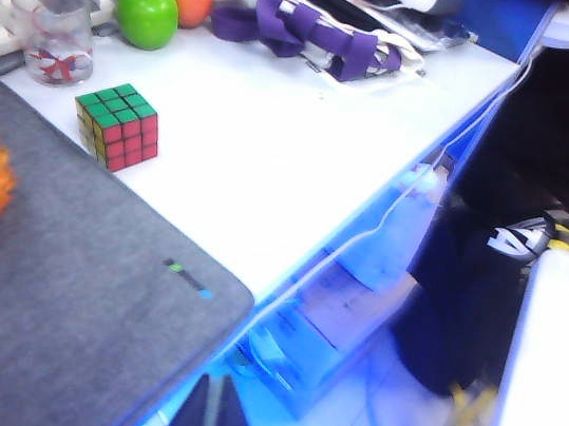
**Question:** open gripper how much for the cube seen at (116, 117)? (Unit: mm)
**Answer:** About 82 mm.

